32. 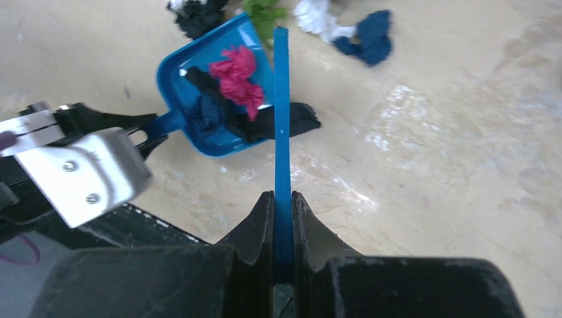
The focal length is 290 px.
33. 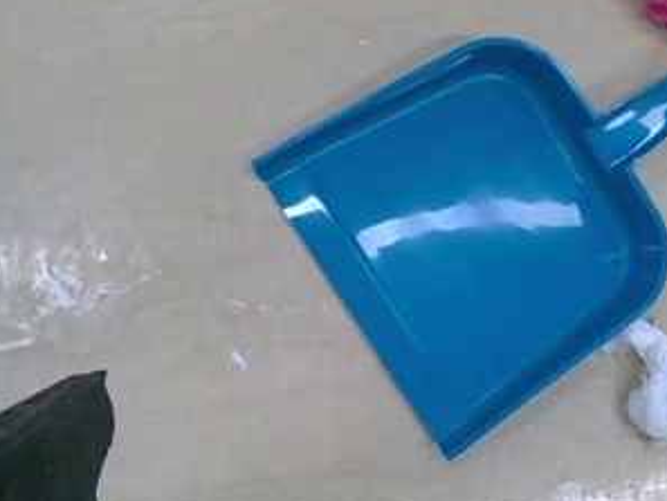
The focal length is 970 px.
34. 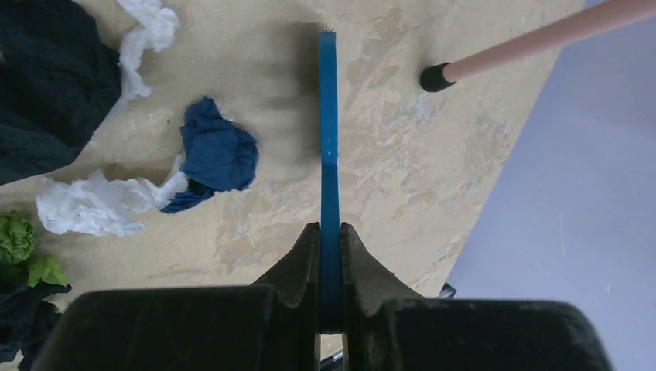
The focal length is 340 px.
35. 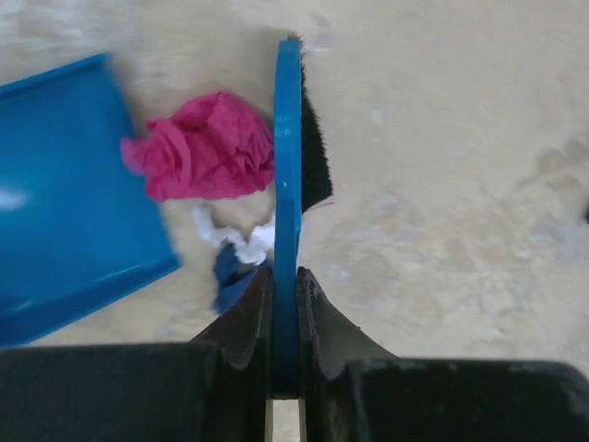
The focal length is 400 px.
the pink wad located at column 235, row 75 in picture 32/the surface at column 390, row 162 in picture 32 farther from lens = surface at column 390, row 162 in picture 32
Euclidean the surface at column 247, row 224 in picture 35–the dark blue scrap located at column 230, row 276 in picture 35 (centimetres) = 3
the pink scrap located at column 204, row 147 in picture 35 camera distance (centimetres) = 20
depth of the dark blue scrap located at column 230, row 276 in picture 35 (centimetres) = 25
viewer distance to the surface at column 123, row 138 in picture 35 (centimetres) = 20
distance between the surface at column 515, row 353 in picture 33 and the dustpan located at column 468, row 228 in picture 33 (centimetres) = 5
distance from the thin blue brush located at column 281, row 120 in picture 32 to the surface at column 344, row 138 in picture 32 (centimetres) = 23
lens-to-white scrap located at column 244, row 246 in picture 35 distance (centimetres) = 25
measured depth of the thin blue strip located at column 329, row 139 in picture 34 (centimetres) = 14
